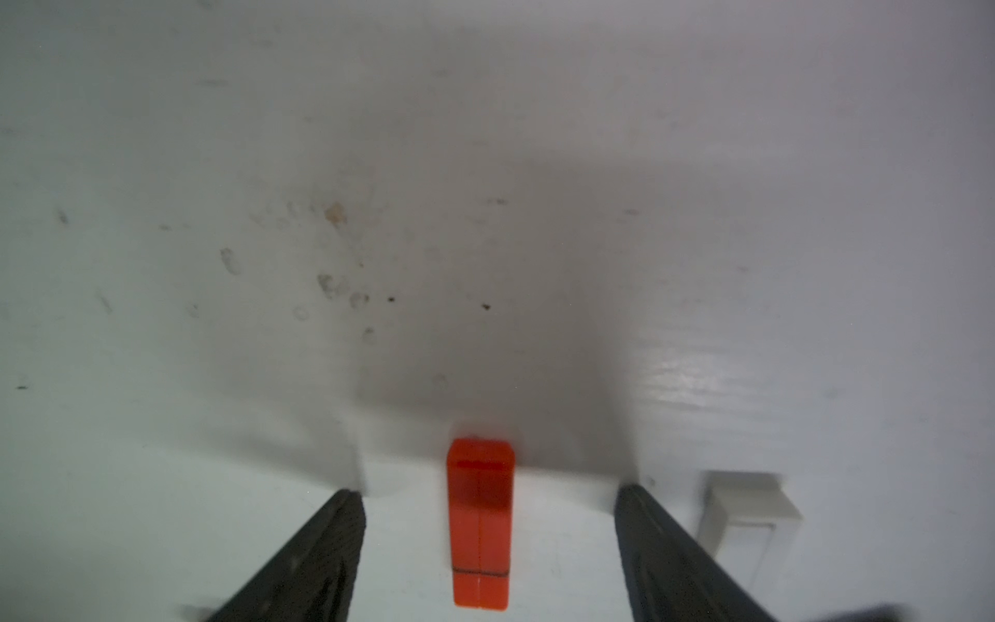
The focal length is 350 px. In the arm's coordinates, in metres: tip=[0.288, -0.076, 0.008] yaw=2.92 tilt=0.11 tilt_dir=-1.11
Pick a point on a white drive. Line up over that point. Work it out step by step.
White drive: at (749, 511)
Where the gripper would land: (494, 504)
Error right in the image ≈ 0.063 m
Error up in the image ≈ 0.008 m (as if seen from straight overhead; perspective puts the point's pixel below the landing spot)
Image right, in the arm's axes = (cos(yaw), sin(yaw)) = (cos(2.92), sin(2.92)) = (-0.976, 0.220)
Image up, in the arm's axes = (-sin(yaw), cos(yaw)) = (-0.220, -0.976)
Move = error right · image right + error up · image up = 0.063 · (-0.976, 0.220) + 0.008 · (-0.220, -0.976) = (-0.063, 0.006) m
Goal = tip + move = (0.288, -0.076) + (-0.063, 0.006) = (0.225, -0.070) m
Distance to move = √((-0.063)² + 0.006²) = 0.063 m
Lined up already (within 0.02 m)? 0.063 ≥ 0.02, so no
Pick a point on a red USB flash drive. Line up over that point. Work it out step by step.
Red USB flash drive: at (480, 528)
Where the gripper would land: (494, 504)
Error right in the image ≈ -0.003 m
Error up in the image ≈ -0.003 m
Image right, in the arm's axes = (cos(yaw), sin(yaw)) = (cos(2.92), sin(2.92)) = (-0.976, 0.220)
Image up, in the arm's axes = (-sin(yaw), cos(yaw)) = (-0.220, -0.976)
Move = error right · image right + error up · image up = -0.003 · (-0.976, 0.220) + (-0.003) · (-0.220, -0.976) = (0.004, 0.002) m
Goal = tip + move = (0.288, -0.076) + (0.004, 0.002) = (0.292, -0.074) m
Distance to move = √(0.004² + 0.002²) = 0.004 m
Lined up already (within 0.02 m)? 0.004 < 0.02, so yes
